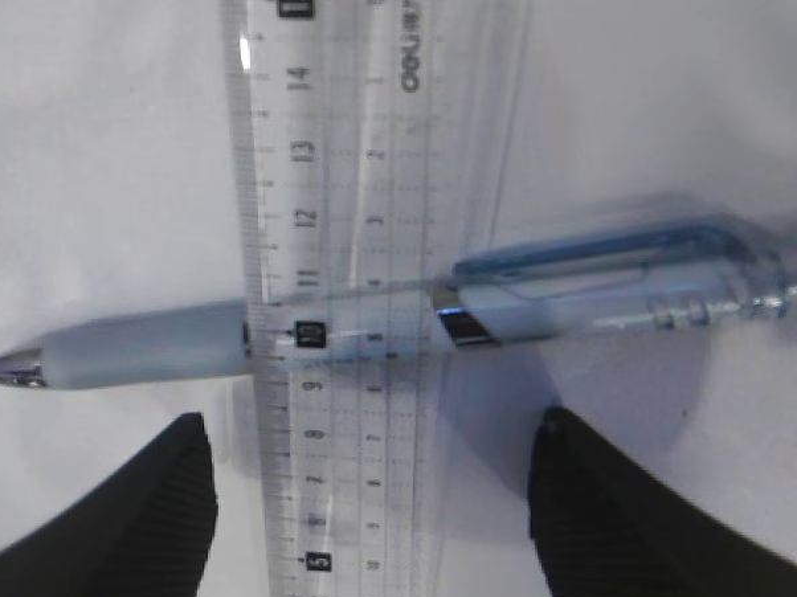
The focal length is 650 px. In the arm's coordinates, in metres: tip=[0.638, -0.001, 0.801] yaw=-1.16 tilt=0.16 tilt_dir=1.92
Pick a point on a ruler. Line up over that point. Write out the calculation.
Ruler: at (344, 125)
Going straight down, the gripper lands at: (369, 428)
Gap right in the picture ≈ -0.004 m
Gap up in the picture ≈ 0.055 m
Picture right, in the arm's axes = (cos(yaw), sin(yaw)) = (cos(-1.16), sin(-1.16)) = (0.399, -0.917)
Picture up, in the arm's axes = (-sin(yaw), cos(yaw)) = (0.917, 0.399)
Move = gap right * picture right + gap up * picture up = -0.004 * (0.399, -0.917) + 0.055 * (0.917, 0.399) = (0.049, 0.026) m
Target = tip + move = (0.638, -0.001) + (0.049, 0.026) = (0.687, 0.025) m
Length of the move = sqrt(0.049^2 + 0.026^2) = 0.055 m
Lined up before the move (within 0.02 m)? 0.055 >= 0.02, so no
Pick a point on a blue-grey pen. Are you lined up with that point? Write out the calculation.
Blue-grey pen: at (671, 277)
Going straight down, the gripper lands at: (369, 428)
Gap right in the picture ≈ 0.047 m
Gap up in the picture ≈ 0.034 m
Picture right, in the arm's axes = (cos(yaw), sin(yaw)) = (cos(-1.16), sin(-1.16)) = (0.399, -0.917)
Picture up, in the arm's axes = (-sin(yaw), cos(yaw)) = (0.917, 0.399)
Move = gap right * picture right + gap up * picture up = 0.047 * (0.399, -0.917) + 0.034 * (0.917, 0.399) = (0.050, -0.030) m
Target = tip + move = (0.638, -0.001) + (0.050, -0.030) = (0.688, -0.031) m
Length of the move = sqrt(0.050^2 + (-0.030)^2) = 0.058 m
Lined up (within 0.02 m)? 0.058 >= 0.02, so no
